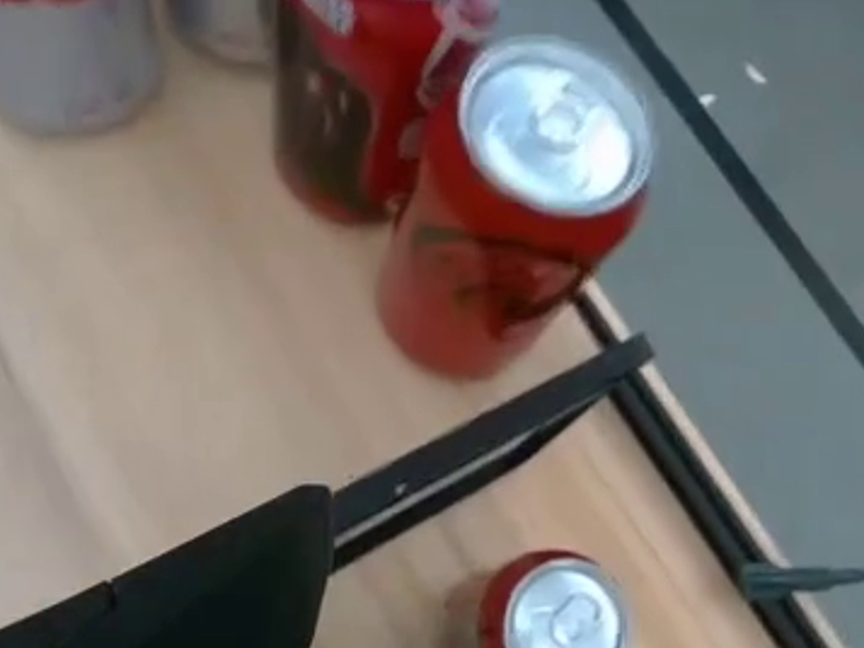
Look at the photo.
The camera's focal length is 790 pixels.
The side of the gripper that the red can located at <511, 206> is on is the left.
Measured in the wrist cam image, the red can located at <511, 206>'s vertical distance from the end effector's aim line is 25 mm up.
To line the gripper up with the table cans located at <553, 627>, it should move 7 mm left and 149 mm down.
